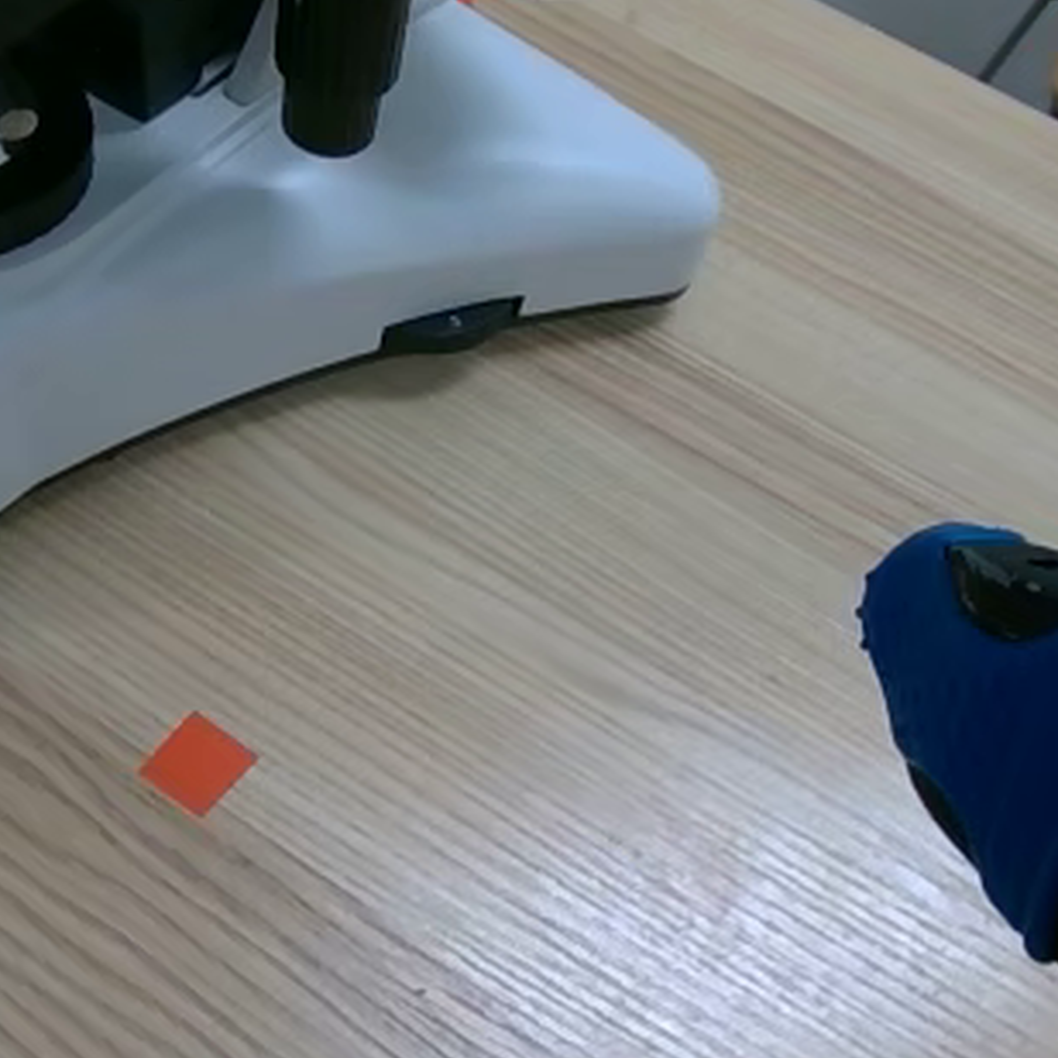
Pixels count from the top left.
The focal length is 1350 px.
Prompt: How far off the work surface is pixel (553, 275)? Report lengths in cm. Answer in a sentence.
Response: It's 2.7 centimeters up.

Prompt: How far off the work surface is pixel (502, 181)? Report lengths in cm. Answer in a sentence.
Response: Its height is 5.2 centimeters.

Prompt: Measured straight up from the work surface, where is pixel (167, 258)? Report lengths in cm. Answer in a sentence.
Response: It's 6.4 centimeters up.

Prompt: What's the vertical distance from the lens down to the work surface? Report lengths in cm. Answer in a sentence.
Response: The camera is at 28.9 centimeters.

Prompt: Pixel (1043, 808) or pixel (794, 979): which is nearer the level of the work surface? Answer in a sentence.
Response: It's pixel (794, 979).

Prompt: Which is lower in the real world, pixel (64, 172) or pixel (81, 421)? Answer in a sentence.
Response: It's pixel (81, 421).

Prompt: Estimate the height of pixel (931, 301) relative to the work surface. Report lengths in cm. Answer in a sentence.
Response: Its height is 0.0 centimeters.

